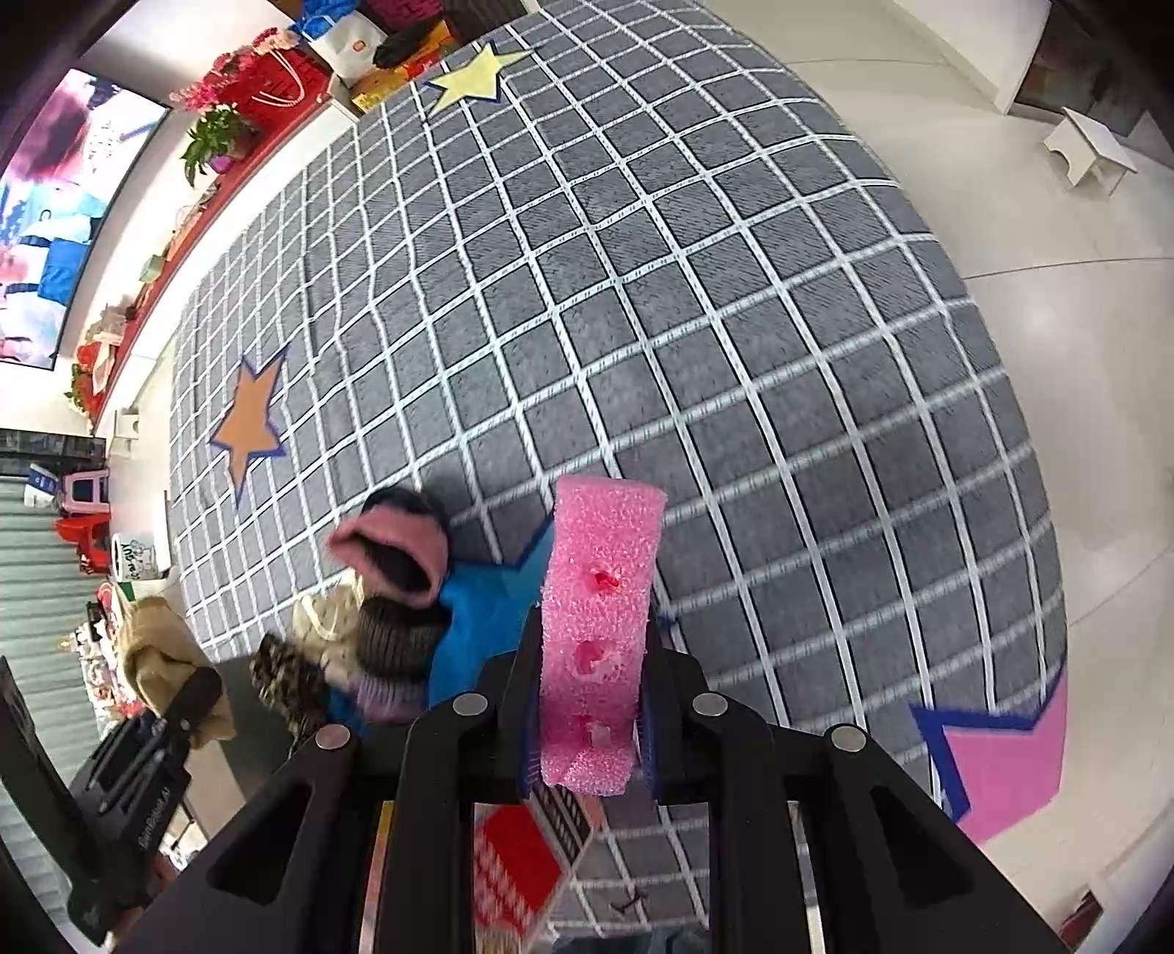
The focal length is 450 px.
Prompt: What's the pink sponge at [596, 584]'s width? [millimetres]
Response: approx. 21 mm

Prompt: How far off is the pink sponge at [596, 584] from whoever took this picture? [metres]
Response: approx. 0.090 m

